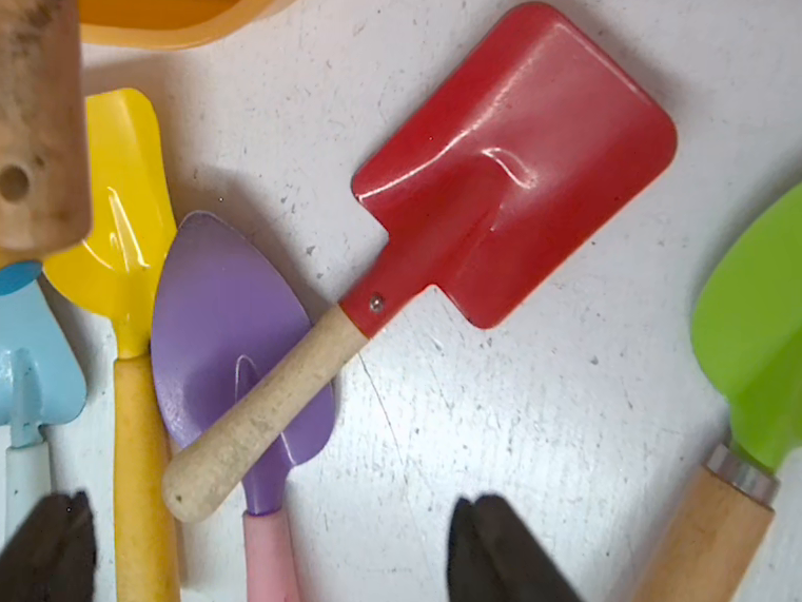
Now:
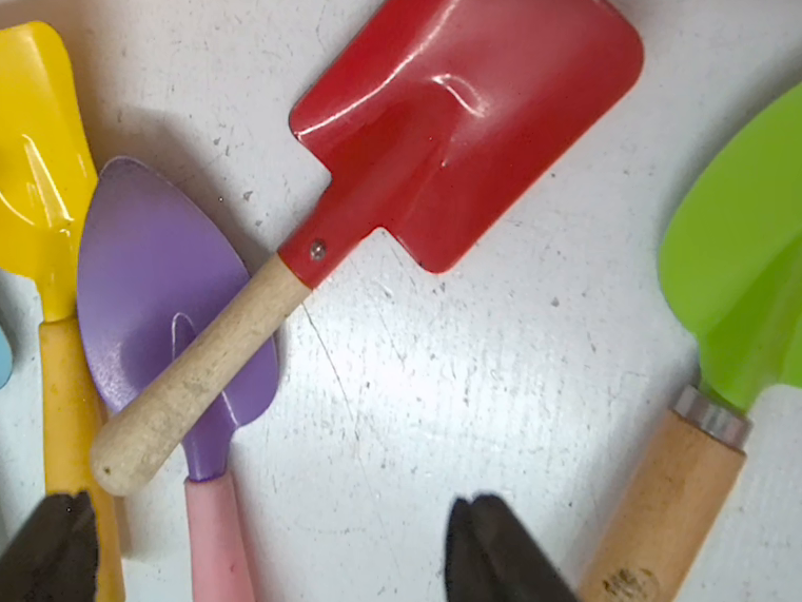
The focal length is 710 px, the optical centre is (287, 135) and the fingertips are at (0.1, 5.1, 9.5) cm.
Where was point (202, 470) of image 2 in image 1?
[261, 505]
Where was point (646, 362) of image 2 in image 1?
[680, 420]
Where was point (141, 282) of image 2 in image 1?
[209, 325]
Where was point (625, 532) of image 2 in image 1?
[660, 579]
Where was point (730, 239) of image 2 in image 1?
[758, 309]
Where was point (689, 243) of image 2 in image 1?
[719, 310]
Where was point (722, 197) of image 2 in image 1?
[750, 270]
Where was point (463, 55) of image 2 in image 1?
[512, 132]
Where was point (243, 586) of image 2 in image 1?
out of view
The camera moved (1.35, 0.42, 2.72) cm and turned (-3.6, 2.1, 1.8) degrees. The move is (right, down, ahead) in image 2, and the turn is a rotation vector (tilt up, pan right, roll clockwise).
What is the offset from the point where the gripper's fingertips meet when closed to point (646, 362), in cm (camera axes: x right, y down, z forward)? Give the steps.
Same point in image 1: (680, 420)
Lens distortion: small
With the camera's turn undone = (680, 420) rotated by (3.6, -2.1, -1.8) degrees = (646, 353)
Parallax in y = 353 - 362 = -9 px, too small to triangulate
Depth by eye ≈ 21.7 cm
Right of the camera ≈ 11.0 cm
Down from the camera ≈ 6.5 cm
From the fingertips = (right, down, depth) - fingertips = (11.0, 6.5, 21.7) - (0.1, 5.1, 9.5) = (10.9, 1.4, 12.2) cm
If I closed now, would that point be between the fingertips? no
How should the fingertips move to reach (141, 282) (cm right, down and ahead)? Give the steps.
Same point in image 1: (209, 325)
Lens distortion: small
With the camera's turn undone = (209, 325) rotated by (3.6, -2.1, -1.8) degrees = (189, 281)
Parallax in x = 189 - 141 = 48 px
Pixels from centre = 189 - 287 = -98 px
Depth = (focal length * move right - pixels from centre * move ahead) / parallax = (710 * 1.35 - (-98) * 2.72) / 48 = (958.5 - (-266.56)) / 48 = 1225.06 / 48 = 25.5 cm
Right of the camera ≈ -5.3 cm
Down from the camera ≈ 4.9 cm
From the fingertips = (right, down, depth) - fingertips = (-5.3, 4.9, 25.5) - (0.1, 5.1, 9.5) = (-5.4, -0.2, 16.0) cm
If I closed now, would that point be between the fingertips? no
